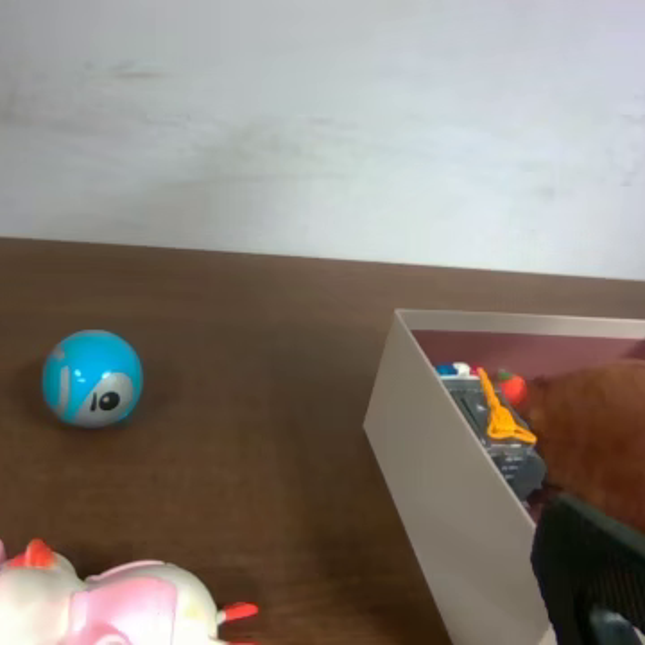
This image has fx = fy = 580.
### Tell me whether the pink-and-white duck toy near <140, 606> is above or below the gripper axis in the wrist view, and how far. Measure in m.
down 0.112

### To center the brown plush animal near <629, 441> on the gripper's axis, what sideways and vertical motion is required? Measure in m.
right 0.201, then down 0.125

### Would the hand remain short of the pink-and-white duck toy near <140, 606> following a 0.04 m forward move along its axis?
yes

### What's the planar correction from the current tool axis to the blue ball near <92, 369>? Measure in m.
left 0.098, then down 0.097

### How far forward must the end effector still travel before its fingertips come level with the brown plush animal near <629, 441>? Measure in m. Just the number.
0.186

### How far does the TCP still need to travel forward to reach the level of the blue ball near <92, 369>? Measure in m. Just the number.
0.216

